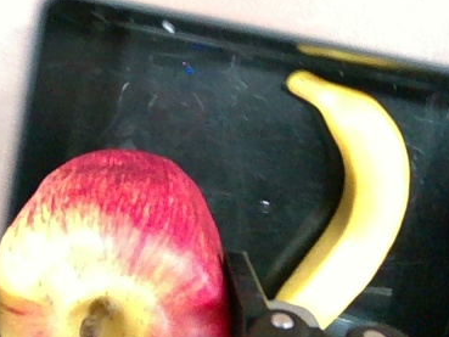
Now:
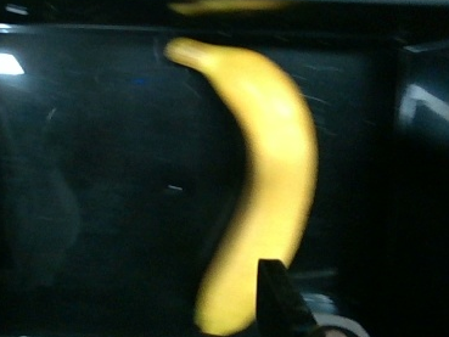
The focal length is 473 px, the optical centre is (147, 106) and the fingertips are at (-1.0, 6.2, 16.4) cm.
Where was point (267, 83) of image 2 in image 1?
[378, 129]
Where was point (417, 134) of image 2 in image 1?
out of view
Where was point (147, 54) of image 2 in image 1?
[267, 80]
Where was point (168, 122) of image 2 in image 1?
[273, 143]
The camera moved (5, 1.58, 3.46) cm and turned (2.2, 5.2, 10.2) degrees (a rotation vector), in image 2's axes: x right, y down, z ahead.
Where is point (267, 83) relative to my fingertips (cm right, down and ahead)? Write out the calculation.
Match in image 1: (378, 129)
Lens distortion: small
Corrected for the turn = (378, 129) rotated by (-2.2, -5.2, -10.2) degrees = (329, 110)
Parallax in x = 329 - 267 = 62 px
Pixels from centre = 329 - 147 = 182 px
Depth = (focal length * move right - pixels from centre * move ahead) / parallax = (473 * 5 - 182 * 3.46) / 62 = (2365 - 629.72) / 62 = 1735.28 / 62 = 28.0 cm
Right of the camera = (x - centre x) * depth / focal length = (267 - 147) * 28.0 / 473 = 7.1 cm
Down from the camera = (y - centre y) * depth / focal length = (83 - 106) * 28.0 / 473 = -1.4 cm
From the fingertips = (right, down, depth) - fingertips = (7.1, -1.4, 28.0) - (-1.0, 6.2, 16.4) = (8.1, -7.6, 11.6) cm
Between the fingers? no
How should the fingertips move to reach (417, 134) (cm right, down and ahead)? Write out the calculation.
Match in image 1: out of view, so can't triangulate
Depth ≈ 29.8 cm
Right of the camera ≈ 17.2 cm
Down from the camera ≈ 1.8 cm
From the fingertips = (right, down, depth) - fingertips = (17.2, 1.8, 29.8) - (-1.0, 6.2, 16.4) = (18.2, -4.4, 13.4) cm
Between the fingers? no
